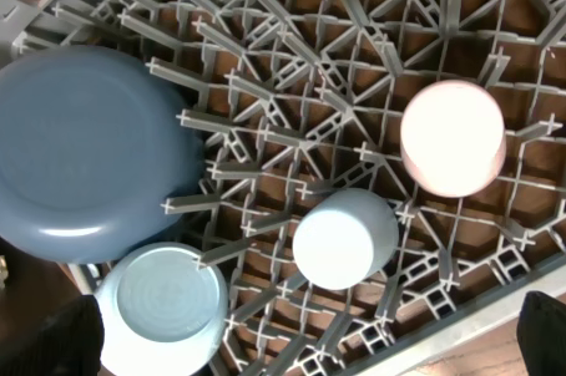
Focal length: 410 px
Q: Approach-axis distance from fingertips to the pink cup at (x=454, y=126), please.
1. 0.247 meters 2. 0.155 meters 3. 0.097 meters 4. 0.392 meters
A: 2
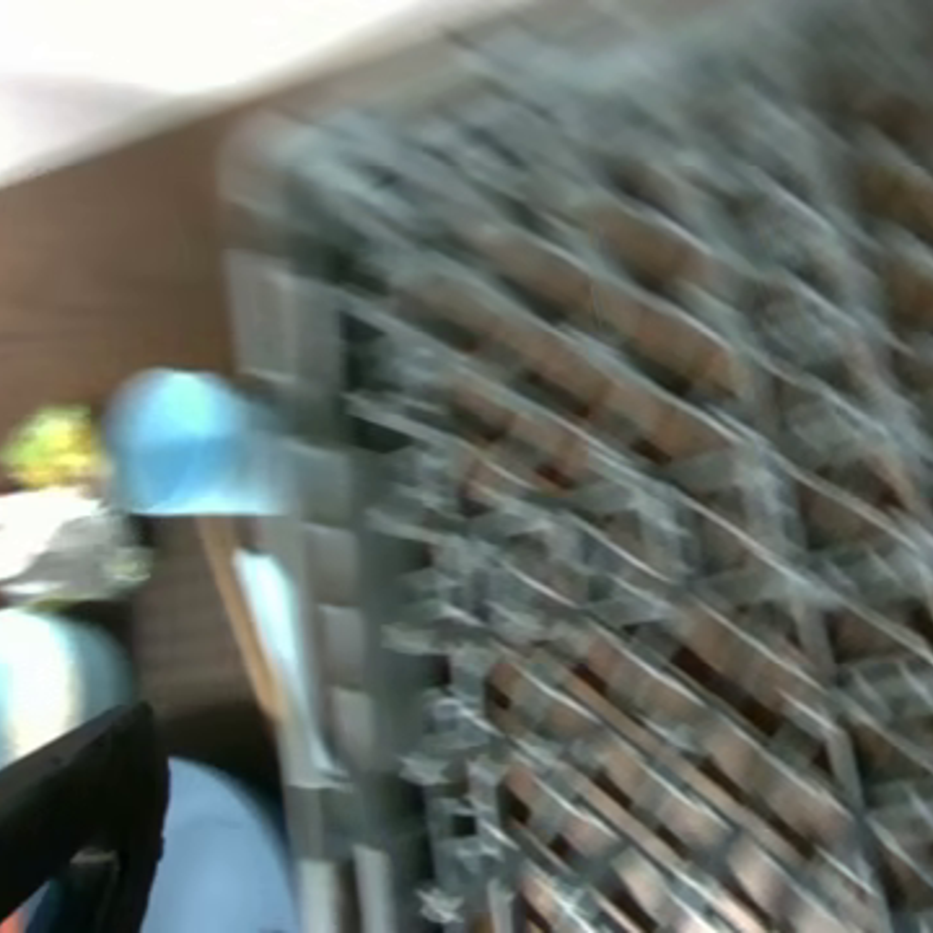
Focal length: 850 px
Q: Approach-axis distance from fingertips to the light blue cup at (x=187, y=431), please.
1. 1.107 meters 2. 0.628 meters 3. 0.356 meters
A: 3
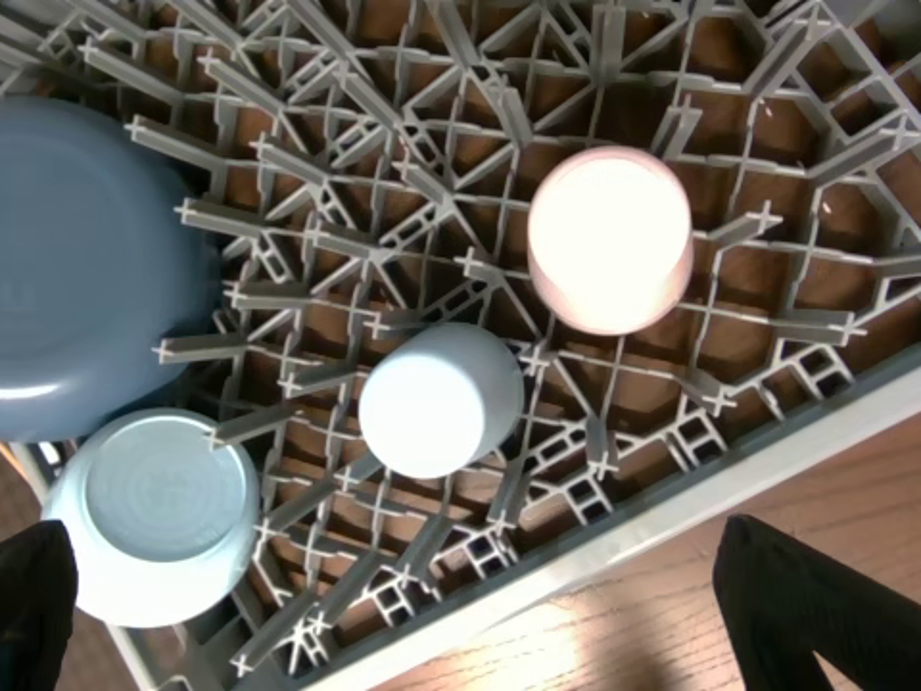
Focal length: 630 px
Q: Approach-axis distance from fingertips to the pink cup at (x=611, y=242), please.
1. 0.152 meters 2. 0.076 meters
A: 1
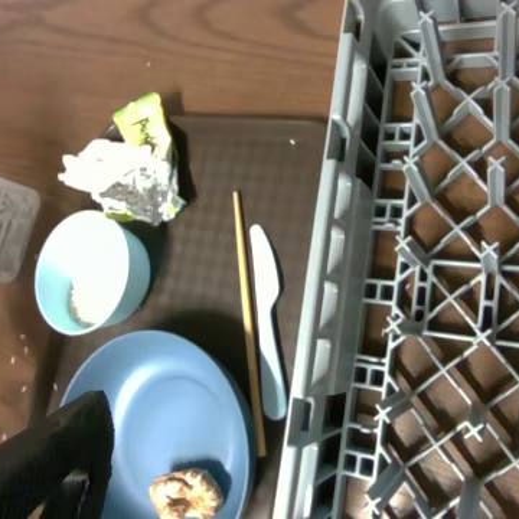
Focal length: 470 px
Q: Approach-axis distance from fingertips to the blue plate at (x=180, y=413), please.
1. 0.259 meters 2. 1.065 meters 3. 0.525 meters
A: 1
